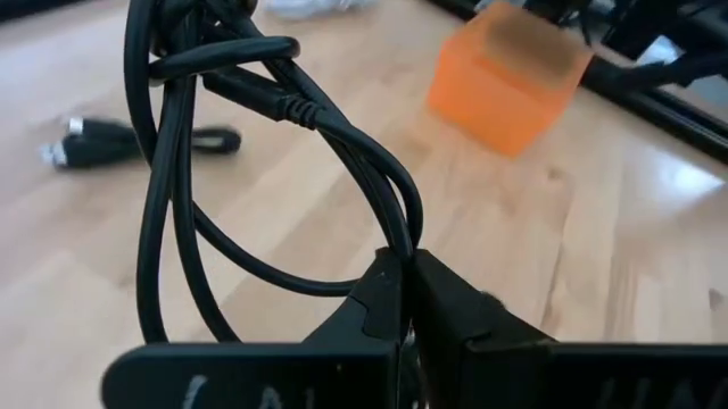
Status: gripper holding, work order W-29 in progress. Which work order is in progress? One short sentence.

Work order W-29 is in progress.

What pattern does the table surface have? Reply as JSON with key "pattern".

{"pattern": "wood grain"}

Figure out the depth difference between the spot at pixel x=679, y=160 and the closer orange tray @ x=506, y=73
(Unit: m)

About 0.122m further away.

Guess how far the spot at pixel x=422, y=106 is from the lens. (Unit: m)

Estimated at 0.384m.

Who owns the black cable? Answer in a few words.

Can't tell from the photo.

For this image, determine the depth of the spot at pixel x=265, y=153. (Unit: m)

It's roughly 0.294m from the lens.

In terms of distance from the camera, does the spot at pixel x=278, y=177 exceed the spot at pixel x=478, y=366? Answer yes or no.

yes

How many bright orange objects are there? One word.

One

